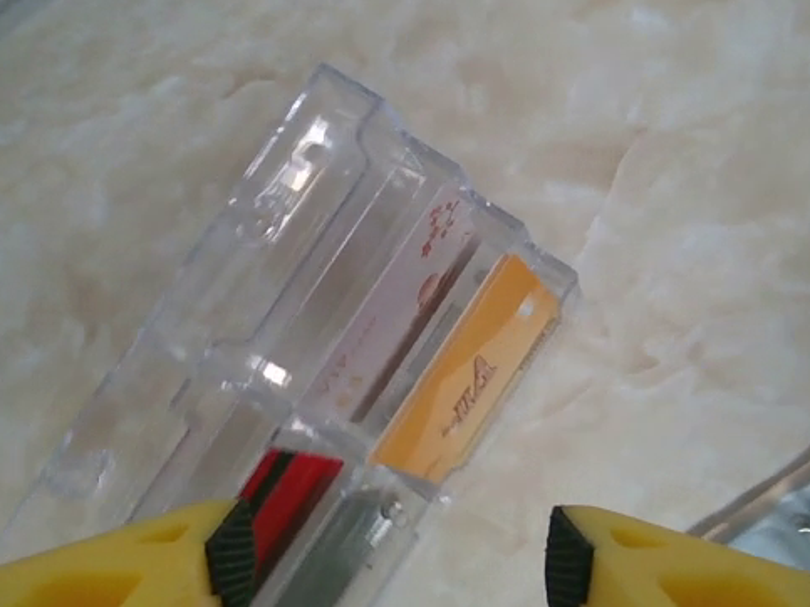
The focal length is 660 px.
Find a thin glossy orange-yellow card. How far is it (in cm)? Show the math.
Location: (433, 431)
Edge pixels: (409, 471), (533, 274)
Size in pixels = √((533 - 409)² + (471 - 274)²) = 233 px
True size ≈ 8.5 cm
Distance from the camera = focal length × true size / size in pixels = 660 × 8.5 / 233 = 24.1 cm
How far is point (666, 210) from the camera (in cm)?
27.0
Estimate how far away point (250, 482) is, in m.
0.21
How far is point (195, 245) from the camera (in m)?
0.30
